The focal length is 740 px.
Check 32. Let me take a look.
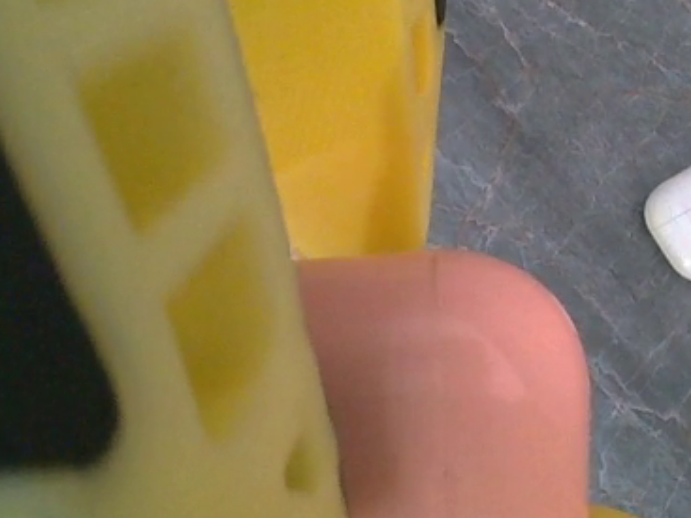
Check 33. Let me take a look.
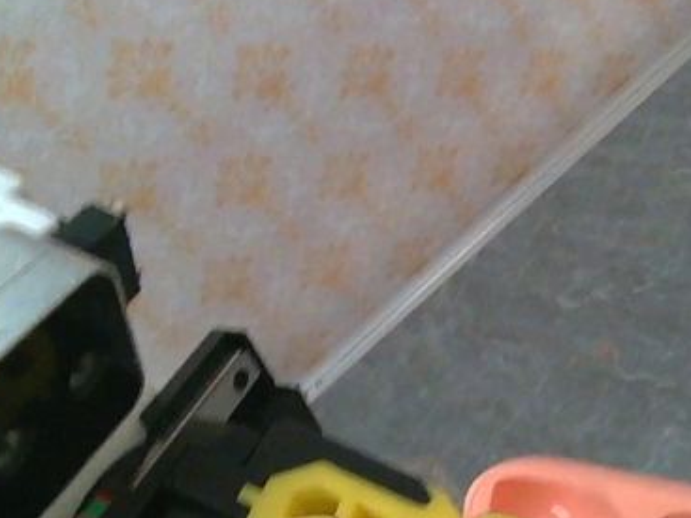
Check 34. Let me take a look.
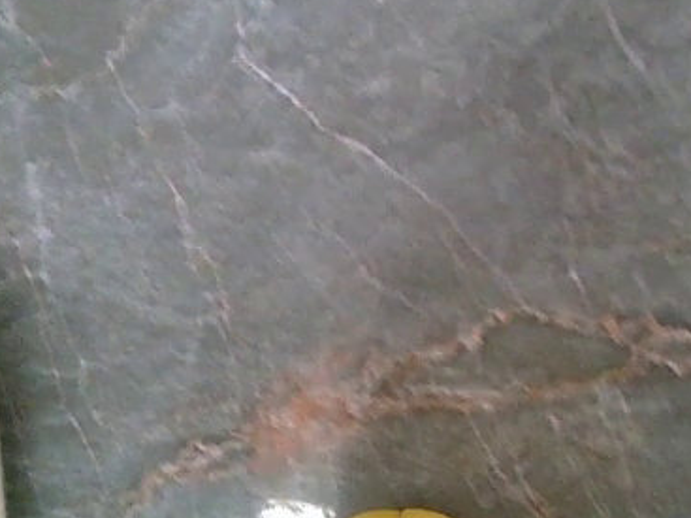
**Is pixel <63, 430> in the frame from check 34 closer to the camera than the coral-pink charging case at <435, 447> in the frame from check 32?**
no

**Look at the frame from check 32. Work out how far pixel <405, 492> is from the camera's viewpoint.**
6.7 centimetres

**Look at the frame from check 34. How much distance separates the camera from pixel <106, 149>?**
9.3 centimetres

